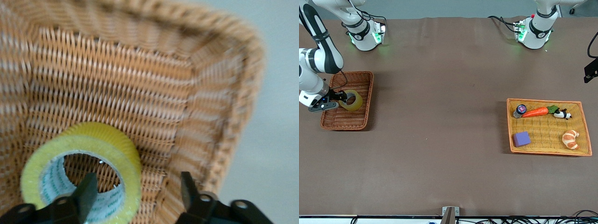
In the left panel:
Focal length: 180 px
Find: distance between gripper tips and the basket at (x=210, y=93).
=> That's about 10.5 cm.
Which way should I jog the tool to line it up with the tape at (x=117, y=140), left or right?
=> Left, as far as I can tell.
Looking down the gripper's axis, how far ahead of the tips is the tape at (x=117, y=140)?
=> About 2.0 cm.
